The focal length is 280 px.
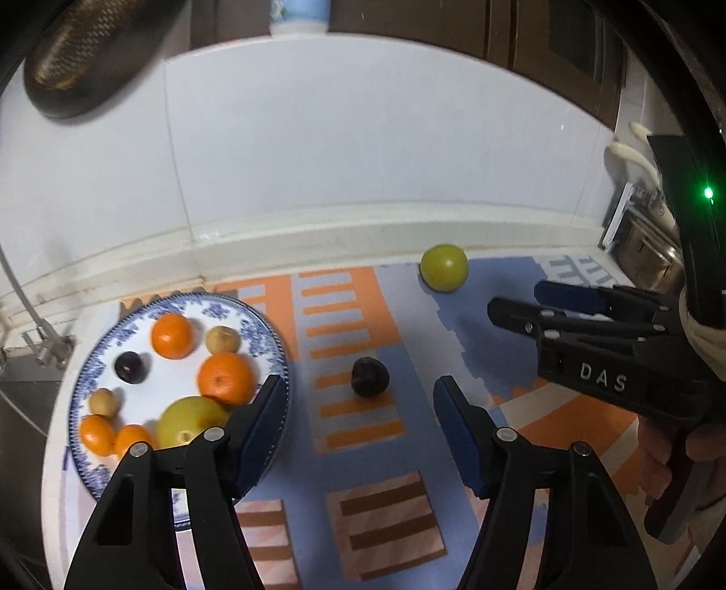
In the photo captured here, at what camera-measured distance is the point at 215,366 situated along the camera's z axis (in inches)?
6.41

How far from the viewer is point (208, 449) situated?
65mm

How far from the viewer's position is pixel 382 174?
0.895 ft

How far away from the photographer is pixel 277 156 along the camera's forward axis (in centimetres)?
23.2

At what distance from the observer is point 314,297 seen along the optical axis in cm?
26.4

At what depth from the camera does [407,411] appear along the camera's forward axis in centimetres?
18.6

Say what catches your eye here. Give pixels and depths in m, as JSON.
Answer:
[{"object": "blue-patterned plate", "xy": [268, 336], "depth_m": 0.214}, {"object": "green fruit", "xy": [443, 268], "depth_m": 0.254}, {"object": "loose dark plum", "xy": [370, 377], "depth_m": 0.183}]

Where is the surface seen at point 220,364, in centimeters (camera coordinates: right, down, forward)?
(-9.2, 3.7, 16.4)

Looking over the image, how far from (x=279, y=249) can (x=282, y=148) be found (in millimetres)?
108

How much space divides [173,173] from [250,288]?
14.8 cm

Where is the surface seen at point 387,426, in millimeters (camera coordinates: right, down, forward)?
(19, 80, 177)

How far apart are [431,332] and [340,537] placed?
0.588 feet

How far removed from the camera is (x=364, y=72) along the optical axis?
190 millimetres

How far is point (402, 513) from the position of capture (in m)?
0.133

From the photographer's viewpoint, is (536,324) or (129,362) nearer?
(536,324)

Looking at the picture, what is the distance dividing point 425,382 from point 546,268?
276 mm

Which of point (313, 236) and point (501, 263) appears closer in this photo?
point (313, 236)
